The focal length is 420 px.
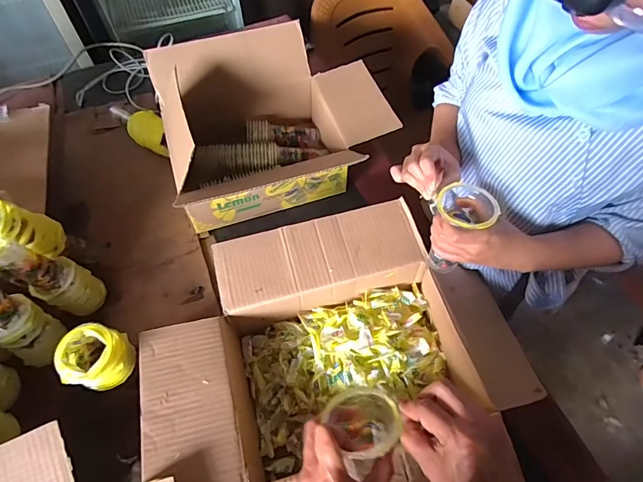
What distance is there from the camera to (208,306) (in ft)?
2.612

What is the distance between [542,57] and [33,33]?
50.02 inches

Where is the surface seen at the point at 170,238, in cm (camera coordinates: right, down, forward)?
(-30.9, -0.6, 86.2)

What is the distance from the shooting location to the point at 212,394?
0.567 meters

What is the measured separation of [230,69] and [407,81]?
93.0 cm

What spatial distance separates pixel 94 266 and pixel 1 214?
0.207 metres

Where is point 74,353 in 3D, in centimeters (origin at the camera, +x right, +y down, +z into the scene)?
(-33.6, 15.4, 57.4)

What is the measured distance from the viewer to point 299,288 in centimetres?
65.9

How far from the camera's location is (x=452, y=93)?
68.4 cm

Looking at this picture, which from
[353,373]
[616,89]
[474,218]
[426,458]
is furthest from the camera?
[353,373]

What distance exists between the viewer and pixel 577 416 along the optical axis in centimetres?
132.4

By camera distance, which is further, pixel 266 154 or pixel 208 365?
pixel 266 154

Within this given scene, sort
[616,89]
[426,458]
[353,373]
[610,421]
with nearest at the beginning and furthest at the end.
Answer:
[426,458] < [616,89] < [353,373] < [610,421]

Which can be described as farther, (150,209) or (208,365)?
(150,209)

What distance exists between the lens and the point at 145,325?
0.757 meters

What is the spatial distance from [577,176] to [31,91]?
1244 millimetres

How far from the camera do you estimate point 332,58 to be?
1429 millimetres

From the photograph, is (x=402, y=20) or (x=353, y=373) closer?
(x=353, y=373)

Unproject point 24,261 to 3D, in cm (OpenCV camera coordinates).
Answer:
(-44.9, 3.1, 63.7)

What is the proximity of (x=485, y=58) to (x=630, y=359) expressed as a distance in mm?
1342

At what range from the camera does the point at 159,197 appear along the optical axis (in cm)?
92.2

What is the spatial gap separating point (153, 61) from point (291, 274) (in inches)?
21.12

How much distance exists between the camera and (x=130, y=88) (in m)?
1.103
